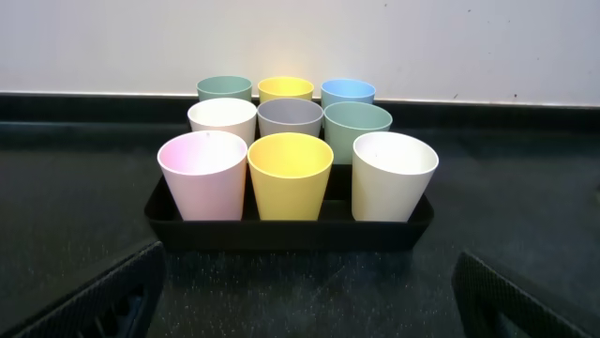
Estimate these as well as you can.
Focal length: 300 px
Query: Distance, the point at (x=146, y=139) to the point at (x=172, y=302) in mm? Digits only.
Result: 282
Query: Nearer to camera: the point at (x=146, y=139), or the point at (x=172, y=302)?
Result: point at (x=172, y=302)
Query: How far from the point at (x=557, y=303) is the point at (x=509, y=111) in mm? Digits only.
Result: 533
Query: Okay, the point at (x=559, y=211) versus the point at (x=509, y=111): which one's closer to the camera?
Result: point at (x=559, y=211)
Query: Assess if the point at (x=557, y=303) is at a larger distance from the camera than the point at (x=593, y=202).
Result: Nope
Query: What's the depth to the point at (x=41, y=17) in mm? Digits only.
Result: 405
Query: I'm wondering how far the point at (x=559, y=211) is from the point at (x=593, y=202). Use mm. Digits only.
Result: 61
